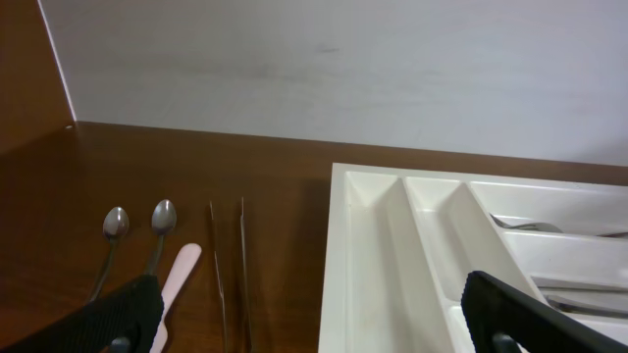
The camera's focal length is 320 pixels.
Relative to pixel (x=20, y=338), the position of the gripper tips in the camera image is higher.
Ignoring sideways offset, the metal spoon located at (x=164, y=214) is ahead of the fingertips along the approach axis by 24.4 centimeters.
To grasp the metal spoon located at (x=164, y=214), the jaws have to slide left.
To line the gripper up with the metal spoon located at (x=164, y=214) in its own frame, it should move 17.7 centimeters left and 13.0 centimeters down.
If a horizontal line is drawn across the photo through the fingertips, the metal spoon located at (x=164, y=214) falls above it.
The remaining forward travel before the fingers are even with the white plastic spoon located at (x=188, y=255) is 19.2 centimeters.
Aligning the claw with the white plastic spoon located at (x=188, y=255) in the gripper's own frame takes 13.3 centimeters left and 14.8 centimeters down.
